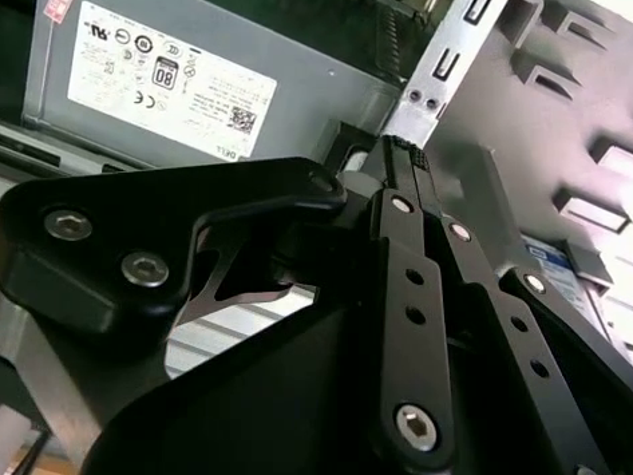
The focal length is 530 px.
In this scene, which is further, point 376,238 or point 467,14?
point 467,14

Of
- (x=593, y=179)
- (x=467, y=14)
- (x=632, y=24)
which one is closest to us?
(x=467, y=14)

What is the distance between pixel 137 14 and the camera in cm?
19.7

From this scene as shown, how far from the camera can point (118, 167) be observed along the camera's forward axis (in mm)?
229

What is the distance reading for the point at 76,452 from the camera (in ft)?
0.239

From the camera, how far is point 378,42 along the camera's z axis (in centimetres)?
24.3

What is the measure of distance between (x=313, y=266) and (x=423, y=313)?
3.3 cm

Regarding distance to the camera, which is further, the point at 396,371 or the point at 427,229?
the point at 427,229

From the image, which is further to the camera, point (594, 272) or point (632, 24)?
point (594, 272)

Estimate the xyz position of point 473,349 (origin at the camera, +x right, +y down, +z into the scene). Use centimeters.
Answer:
(2.8, 2.0, 9.5)

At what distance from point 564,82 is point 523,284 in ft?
0.842

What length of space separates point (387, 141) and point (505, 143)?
23.9 cm

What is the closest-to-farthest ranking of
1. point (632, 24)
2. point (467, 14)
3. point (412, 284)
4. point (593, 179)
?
point (412, 284), point (467, 14), point (632, 24), point (593, 179)

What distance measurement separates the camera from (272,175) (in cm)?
11.1

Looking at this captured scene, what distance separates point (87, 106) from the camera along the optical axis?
221 mm

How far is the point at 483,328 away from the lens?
0.094m

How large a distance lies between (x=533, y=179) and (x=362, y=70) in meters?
0.234

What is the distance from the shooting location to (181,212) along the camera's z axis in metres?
0.090

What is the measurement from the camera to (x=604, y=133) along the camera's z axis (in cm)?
35.6

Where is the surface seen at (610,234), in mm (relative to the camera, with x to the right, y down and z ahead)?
(234, -2, 403)

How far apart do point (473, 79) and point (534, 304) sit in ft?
0.893

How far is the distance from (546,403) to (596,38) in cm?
32.4

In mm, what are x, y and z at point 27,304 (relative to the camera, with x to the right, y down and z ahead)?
(-40, 9, 77)
